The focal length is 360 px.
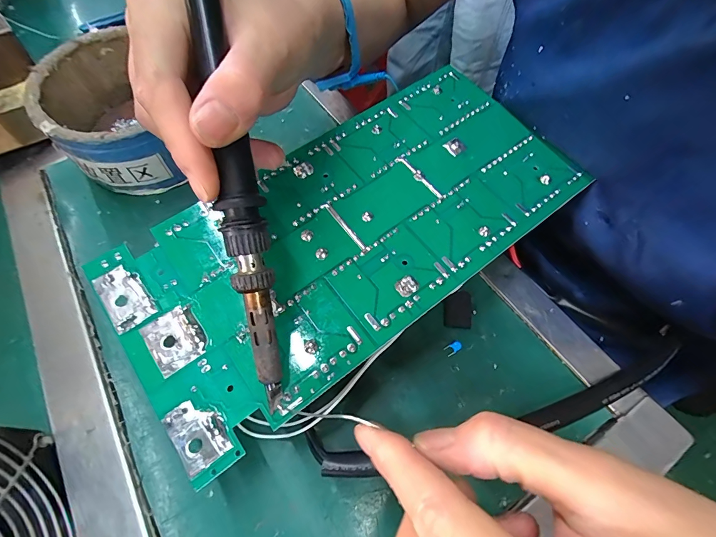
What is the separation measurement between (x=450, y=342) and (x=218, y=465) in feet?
0.485

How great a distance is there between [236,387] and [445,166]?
0.184 metres

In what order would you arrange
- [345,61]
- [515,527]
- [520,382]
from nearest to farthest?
[515,527], [520,382], [345,61]

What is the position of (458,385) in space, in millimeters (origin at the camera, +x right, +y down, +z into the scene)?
(61, 71, 221)

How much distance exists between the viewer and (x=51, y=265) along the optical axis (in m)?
0.258

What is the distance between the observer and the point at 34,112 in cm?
25.4

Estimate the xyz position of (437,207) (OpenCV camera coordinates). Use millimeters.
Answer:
(50, -38, 226)

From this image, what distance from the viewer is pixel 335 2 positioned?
0.231 m

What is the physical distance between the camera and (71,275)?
25.6cm

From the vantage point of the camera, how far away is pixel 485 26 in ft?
2.139

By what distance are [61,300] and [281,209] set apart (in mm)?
165

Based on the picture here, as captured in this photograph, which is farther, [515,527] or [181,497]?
[181,497]

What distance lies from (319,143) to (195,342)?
0.483ft

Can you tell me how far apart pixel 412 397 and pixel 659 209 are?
17.6 cm

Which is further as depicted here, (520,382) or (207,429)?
(520,382)

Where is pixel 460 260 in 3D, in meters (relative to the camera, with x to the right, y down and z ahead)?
(0.060, -0.005, 0.209)

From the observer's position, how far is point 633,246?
225mm

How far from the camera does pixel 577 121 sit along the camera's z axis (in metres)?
0.210

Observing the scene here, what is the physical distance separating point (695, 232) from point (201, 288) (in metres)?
0.266

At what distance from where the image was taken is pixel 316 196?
228 millimetres

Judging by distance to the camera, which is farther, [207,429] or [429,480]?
[207,429]

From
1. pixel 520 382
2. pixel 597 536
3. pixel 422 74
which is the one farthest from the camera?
pixel 422 74

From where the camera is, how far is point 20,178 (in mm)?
306
